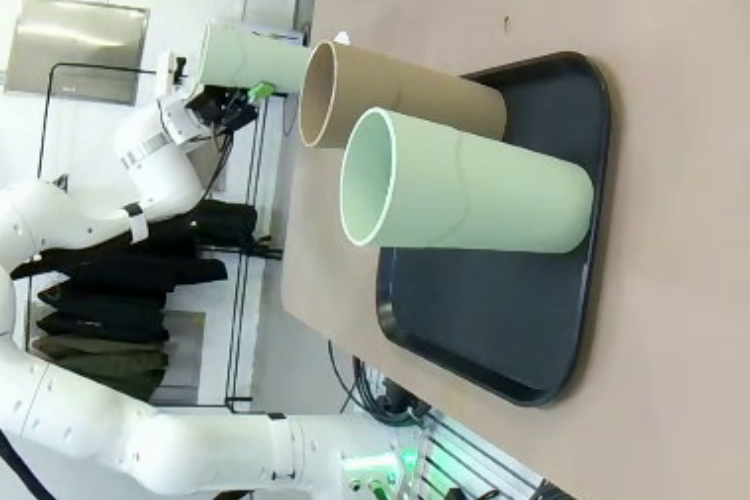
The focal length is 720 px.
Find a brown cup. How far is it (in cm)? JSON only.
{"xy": [349, 78], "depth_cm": 50.8}
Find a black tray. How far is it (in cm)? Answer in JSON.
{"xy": [489, 315], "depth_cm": 59.4}
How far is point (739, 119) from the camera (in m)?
0.354
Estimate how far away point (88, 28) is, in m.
3.778
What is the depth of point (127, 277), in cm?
378.6
